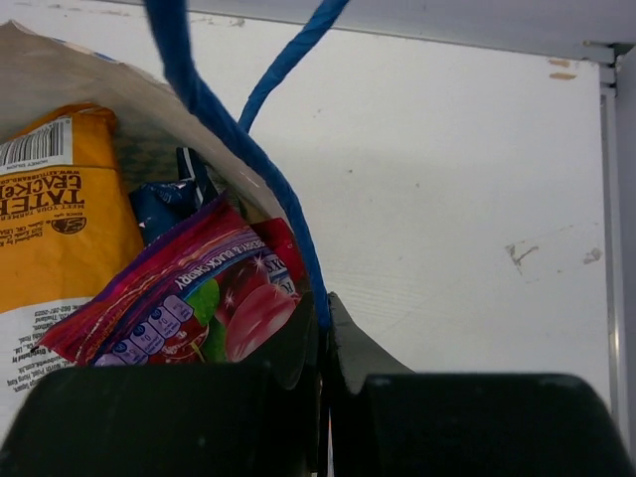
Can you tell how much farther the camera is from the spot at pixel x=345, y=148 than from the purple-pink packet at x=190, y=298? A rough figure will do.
Close to 281 mm.
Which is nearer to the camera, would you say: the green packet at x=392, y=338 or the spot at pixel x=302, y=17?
I can't spot any green packet.
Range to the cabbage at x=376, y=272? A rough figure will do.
This photo doesn't show any cabbage.
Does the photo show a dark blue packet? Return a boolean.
True
